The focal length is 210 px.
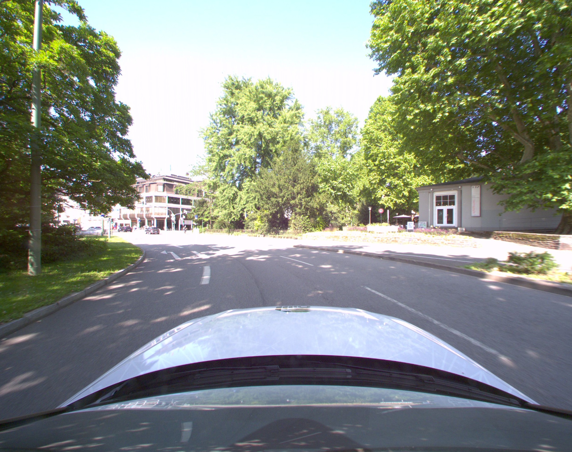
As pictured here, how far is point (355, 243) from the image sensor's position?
53.6ft

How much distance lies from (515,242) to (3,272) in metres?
24.4

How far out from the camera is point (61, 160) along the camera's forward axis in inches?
224

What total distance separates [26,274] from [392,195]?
4971 cm

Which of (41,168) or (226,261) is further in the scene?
(226,261)

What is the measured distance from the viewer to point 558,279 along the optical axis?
4888 millimetres

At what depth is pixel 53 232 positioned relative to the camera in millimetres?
7732

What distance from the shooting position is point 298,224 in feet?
76.3

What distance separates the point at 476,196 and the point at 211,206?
39486 mm

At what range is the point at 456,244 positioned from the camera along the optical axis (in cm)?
1268

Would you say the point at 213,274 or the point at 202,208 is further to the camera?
the point at 202,208

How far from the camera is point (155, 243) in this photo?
65.8 feet

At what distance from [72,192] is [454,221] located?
30178 millimetres

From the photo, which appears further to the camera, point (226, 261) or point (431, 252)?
point (431, 252)

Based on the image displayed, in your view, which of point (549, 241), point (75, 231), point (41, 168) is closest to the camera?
point (41, 168)

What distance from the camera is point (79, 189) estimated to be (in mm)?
9218

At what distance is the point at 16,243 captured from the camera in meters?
7.03

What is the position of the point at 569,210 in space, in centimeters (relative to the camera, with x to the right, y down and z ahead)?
(1967, -96, 1503)

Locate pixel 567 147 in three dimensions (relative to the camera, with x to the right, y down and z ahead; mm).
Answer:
(17963, -4925, 13878)

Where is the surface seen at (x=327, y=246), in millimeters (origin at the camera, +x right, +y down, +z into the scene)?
(2548, 1446, 14624)

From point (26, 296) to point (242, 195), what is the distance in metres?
27.2

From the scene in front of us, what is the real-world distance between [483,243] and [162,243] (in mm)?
25180

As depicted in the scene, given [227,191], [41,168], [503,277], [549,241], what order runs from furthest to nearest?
[227,191] > [549,241] > [41,168] > [503,277]
